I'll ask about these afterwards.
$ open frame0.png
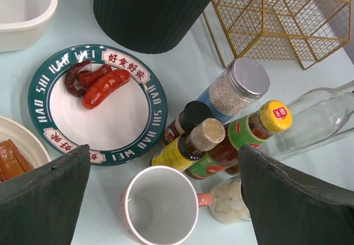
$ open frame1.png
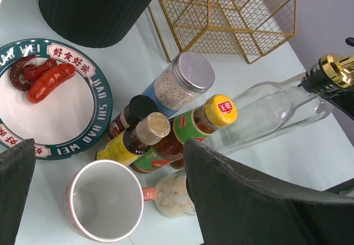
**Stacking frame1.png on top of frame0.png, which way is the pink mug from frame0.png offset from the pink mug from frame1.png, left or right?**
right

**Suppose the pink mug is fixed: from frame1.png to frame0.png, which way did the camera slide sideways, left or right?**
left

